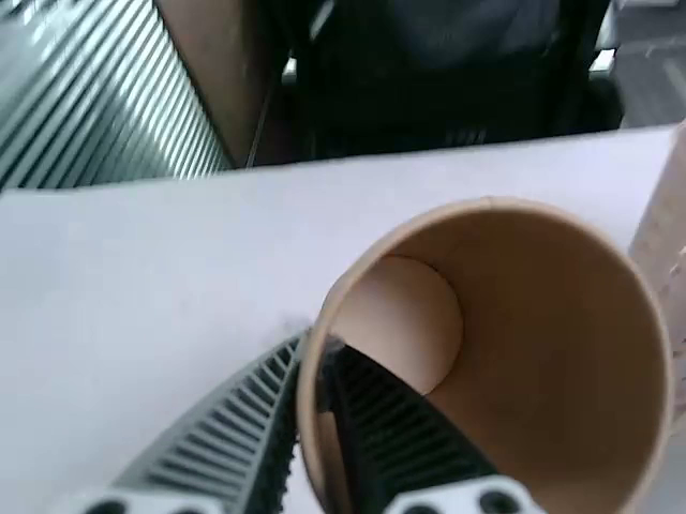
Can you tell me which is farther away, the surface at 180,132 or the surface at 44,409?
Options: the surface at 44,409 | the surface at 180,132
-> the surface at 180,132
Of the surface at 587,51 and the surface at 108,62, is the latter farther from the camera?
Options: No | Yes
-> Yes
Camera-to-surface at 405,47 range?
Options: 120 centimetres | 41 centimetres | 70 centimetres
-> 70 centimetres
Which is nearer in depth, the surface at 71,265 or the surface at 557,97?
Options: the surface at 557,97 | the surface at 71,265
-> the surface at 71,265
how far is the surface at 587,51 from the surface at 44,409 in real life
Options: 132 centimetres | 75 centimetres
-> 75 centimetres
